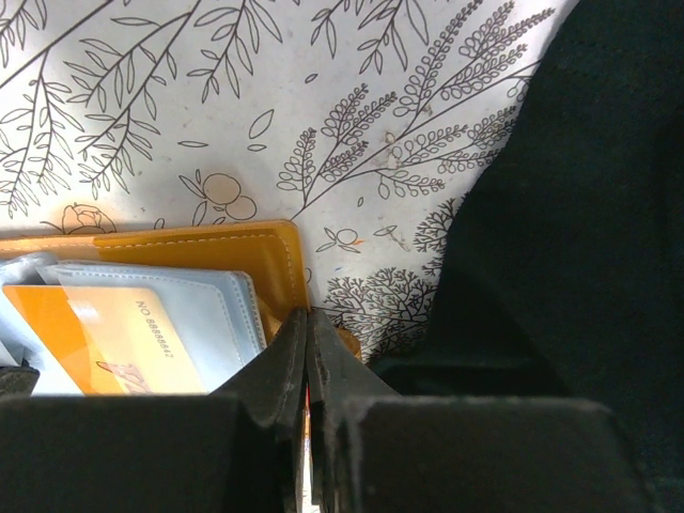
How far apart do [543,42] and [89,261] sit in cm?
12.8

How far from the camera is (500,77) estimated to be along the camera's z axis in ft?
0.336

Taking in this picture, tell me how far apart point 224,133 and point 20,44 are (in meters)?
0.047

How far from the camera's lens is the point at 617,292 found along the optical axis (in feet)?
0.367

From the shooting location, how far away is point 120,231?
0.130 m

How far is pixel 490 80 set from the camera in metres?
0.103

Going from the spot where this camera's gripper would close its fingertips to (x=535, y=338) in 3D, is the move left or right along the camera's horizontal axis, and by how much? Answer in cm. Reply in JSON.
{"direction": "right", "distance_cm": 6.2}

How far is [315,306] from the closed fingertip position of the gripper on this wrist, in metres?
0.005

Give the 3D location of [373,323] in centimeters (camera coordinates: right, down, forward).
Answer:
(1.0, 2.2, 15.5)

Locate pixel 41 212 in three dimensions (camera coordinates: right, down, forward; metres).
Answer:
(-0.086, -0.013, 0.125)

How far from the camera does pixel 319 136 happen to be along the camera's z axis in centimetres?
11.1

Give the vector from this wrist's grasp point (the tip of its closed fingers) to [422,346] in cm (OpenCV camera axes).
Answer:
(3.7, 0.9, 0.1)

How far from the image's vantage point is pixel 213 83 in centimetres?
10.2

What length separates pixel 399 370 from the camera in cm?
15.6

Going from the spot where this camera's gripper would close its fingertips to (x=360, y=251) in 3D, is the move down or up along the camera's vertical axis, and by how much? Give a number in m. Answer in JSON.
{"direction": "up", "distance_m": 0.021}

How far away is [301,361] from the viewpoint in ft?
0.321

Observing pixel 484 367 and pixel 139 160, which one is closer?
pixel 139 160

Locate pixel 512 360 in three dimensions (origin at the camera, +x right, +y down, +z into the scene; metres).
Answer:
(0.050, 0.031, 0.139)

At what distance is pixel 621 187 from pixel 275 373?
0.087 m

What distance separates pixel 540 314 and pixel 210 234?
0.089 metres

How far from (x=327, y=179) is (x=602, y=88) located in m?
0.063

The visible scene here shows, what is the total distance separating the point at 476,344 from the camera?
13.8cm

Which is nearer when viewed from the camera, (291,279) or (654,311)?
(654,311)

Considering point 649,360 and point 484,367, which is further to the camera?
point 484,367
